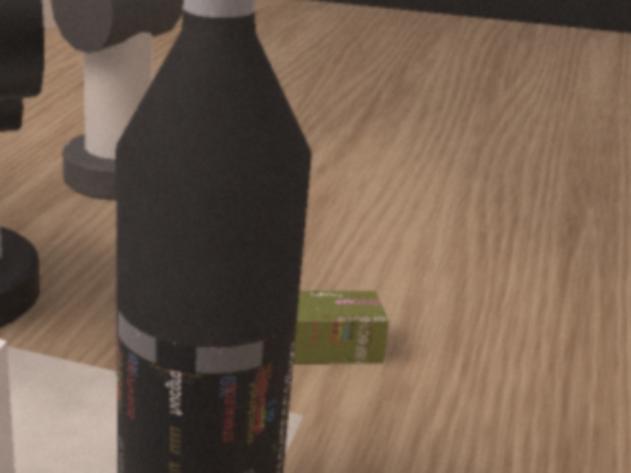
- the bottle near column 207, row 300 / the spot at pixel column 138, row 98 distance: 548 mm.
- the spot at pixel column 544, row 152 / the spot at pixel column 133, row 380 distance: 783 mm.
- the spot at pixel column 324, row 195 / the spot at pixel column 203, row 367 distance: 571 mm.
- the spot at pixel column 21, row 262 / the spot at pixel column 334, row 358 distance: 248 mm.
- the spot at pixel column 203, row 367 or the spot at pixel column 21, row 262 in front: The spot at pixel column 203, row 367.
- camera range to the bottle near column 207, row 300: 446 mm.
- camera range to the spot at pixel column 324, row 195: 1020 mm.
